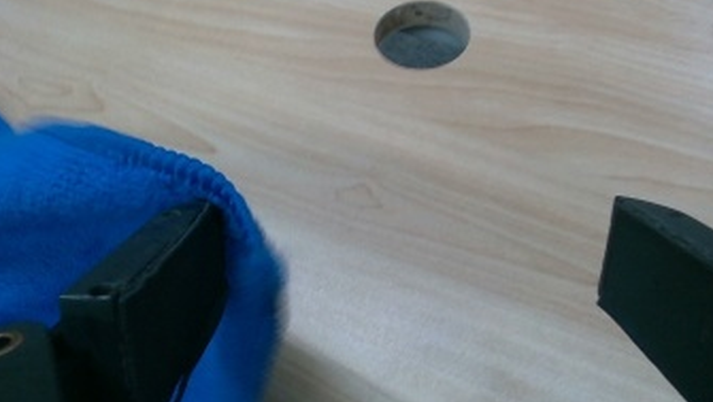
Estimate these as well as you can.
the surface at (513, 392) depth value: 6.3 in.
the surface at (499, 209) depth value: 7.5 in.
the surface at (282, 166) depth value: 8.4 in.
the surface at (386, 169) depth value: 8.1 in.
